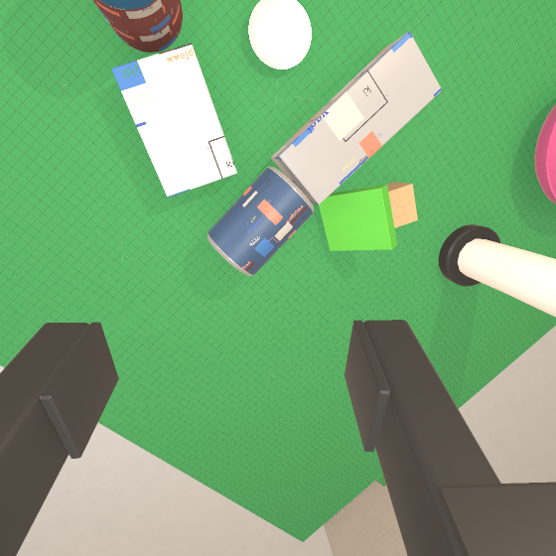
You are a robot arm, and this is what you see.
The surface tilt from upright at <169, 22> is 0 deg.
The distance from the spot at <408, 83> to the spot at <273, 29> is 15.8 centimetres.
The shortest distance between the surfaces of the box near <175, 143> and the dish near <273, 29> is 6.1 centimetres.
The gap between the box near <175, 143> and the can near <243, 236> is 2.0 centimetres.
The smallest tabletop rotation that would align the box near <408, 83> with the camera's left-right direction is 42 deg.
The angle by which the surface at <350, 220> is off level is 51 deg.
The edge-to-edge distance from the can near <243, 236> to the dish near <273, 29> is 10.4 centimetres.
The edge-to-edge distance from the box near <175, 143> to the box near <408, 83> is 4.7 centimetres.
